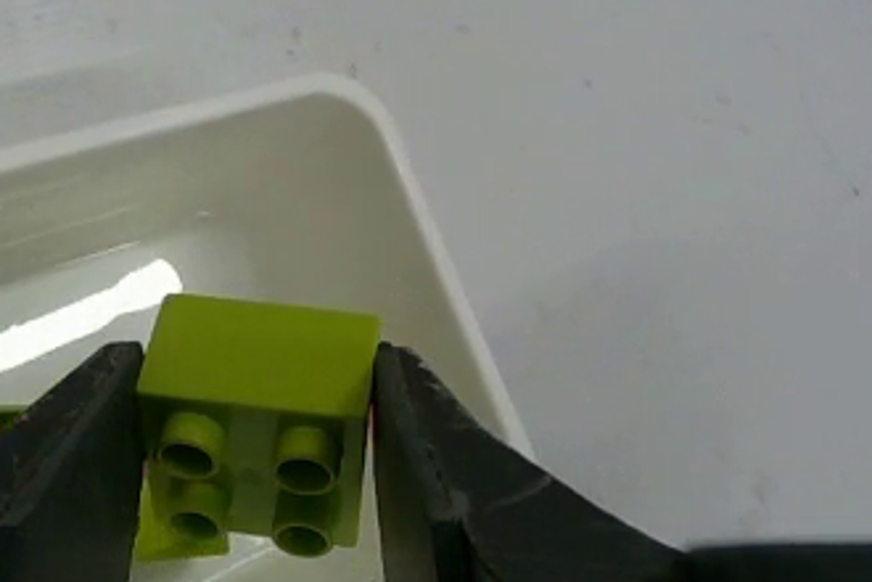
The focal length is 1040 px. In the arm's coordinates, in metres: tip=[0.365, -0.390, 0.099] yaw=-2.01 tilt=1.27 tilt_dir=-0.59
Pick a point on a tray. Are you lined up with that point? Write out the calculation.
Tray: at (447, 281)
Where the gripper would land if lowered vertically: (273, 368)
Offset right in the picture ≈ 0.050 m
Offset up in the picture ≈ 0.028 m
Picture right, in the arm's axes = (cos(yaw), sin(yaw)) = (cos(-2.01), sin(-2.01)) = (-0.425, -0.905)
Picture up, in the arm's axes = (-sin(yaw), cos(yaw)) = (0.905, -0.425)
Move = offset right × picture right + offset up × picture up = 0.050 × (-0.425, -0.905) + 0.028 × (0.905, -0.425) = (0.004, -0.057) m
Target = tip + move = (0.365, -0.390) + (0.004, -0.057) = (0.369, -0.447) m
Distance to move = √(0.004² + (-0.057)²) = 0.057 m
Lined up (within 0.02 m)? 0.057 ≥ 0.02, so no
